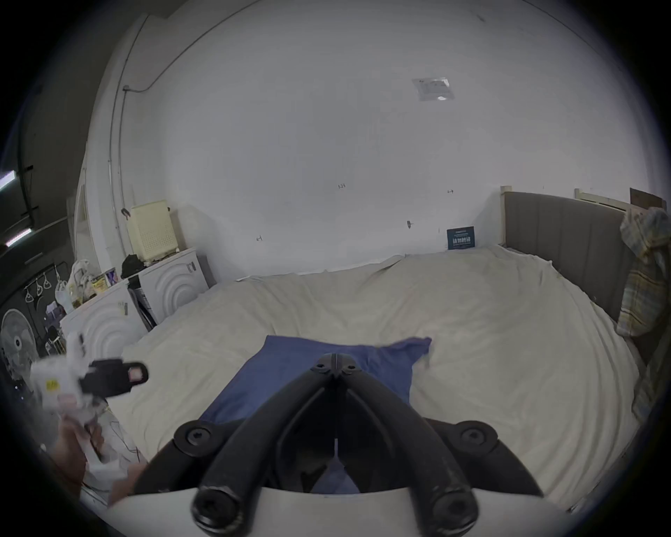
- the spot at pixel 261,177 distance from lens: 1159 millimeters
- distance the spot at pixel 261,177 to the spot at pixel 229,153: 359 millimeters
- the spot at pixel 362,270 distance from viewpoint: 1010 millimeters
